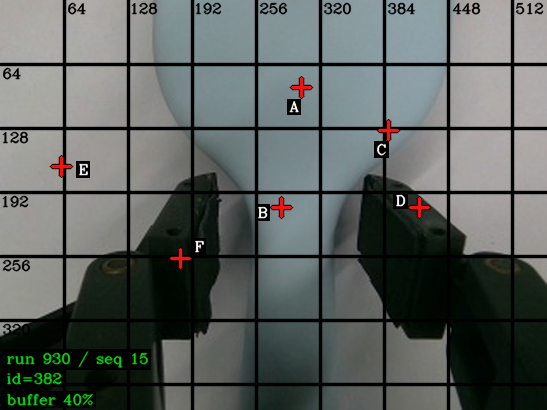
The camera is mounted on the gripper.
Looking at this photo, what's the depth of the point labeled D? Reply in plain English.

The depth of the point labeled D is 8 cm.

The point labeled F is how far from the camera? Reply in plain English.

Judging by eye, the point labeled F is 7 cm from the camera.

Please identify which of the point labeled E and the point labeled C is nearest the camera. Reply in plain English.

Checking the point labeled E against the point labeled C, the one with less depth is the point labeled C.

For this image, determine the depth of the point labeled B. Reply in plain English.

Seen from the camera, the point labeled B lies at a depth of 8 cm.

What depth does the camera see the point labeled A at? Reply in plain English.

The z-distance from the camera to the point labeled A is 8 cm.

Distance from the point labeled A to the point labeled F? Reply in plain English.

The segment joining the point labeled F and the point labeled A has a length of 4 cm.

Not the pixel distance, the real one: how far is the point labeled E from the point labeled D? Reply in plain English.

Going straight from the point labeled E to the point labeled D covers 11 cm.

